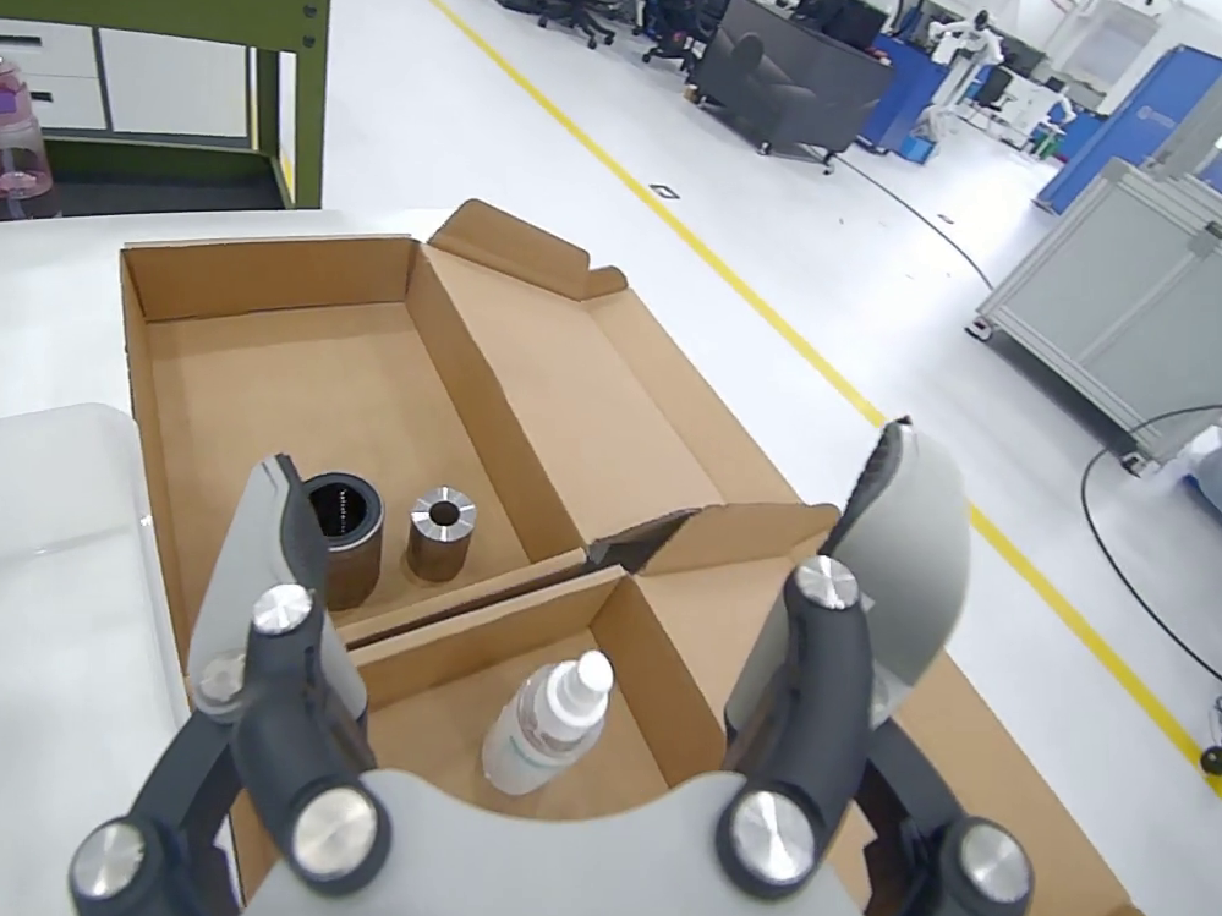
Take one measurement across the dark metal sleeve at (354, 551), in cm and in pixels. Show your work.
Actual span ≈ 7.8 cm
Edge pixels: (339, 473), (364, 600)
Apparent span = √((364 − 339)² + (600 − 473)²) = 129 px
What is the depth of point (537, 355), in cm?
48.7
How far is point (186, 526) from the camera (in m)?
0.35
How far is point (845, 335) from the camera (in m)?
2.13
